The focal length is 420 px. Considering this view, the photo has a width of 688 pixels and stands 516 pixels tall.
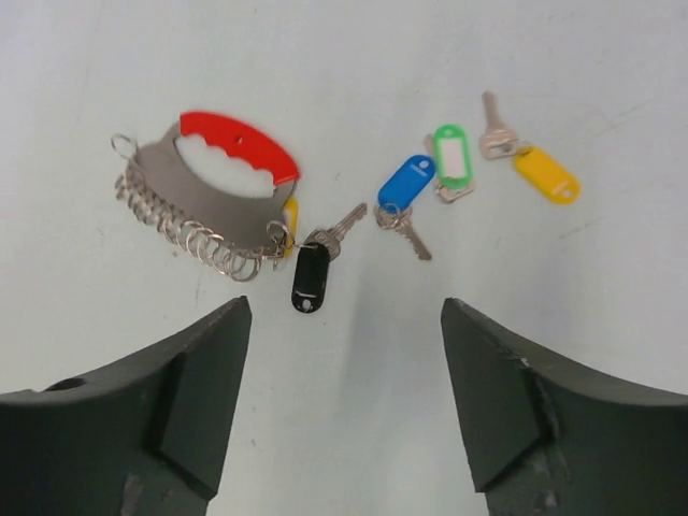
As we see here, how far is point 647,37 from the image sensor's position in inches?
11.46

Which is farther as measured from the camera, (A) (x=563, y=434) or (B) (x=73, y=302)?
(B) (x=73, y=302)

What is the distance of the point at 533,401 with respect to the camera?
0.078 metres

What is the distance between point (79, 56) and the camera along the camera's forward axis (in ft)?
1.240

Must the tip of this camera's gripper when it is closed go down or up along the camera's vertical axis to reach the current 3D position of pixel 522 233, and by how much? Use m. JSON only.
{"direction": "up", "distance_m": 0.034}

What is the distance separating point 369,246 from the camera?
11.32 inches

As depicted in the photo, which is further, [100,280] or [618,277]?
[100,280]

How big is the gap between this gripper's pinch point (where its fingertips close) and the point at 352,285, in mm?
133

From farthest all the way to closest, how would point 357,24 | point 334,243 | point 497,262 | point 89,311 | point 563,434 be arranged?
point 357,24
point 89,311
point 334,243
point 497,262
point 563,434

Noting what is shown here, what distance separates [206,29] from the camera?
360 millimetres

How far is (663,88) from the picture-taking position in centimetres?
28.0

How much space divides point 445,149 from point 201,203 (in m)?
0.184

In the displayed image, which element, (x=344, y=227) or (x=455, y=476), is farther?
(x=344, y=227)

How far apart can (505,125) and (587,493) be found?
10.70 inches

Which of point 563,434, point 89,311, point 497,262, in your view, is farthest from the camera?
point 89,311

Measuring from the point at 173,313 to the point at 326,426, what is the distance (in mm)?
135

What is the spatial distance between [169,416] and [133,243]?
27.2cm

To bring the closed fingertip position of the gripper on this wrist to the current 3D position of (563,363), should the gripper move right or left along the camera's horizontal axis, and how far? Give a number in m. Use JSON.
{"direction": "right", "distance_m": 0.047}

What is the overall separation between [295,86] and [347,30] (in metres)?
0.063

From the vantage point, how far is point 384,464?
0.252m

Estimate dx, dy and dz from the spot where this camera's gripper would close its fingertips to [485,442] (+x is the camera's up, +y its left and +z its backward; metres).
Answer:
(-0.029, -0.035, 0.045)

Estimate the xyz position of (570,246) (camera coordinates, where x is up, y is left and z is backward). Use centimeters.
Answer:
(0.9, -14.1, -26.5)

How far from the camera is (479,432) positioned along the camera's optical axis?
0.360 feet

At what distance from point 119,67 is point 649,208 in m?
0.429

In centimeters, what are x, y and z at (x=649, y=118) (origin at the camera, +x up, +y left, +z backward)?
(9.5, -20.0, -27.7)

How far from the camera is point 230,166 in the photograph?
32.2 centimetres

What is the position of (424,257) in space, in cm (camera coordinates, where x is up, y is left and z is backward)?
(0.2, -5.0, -27.8)
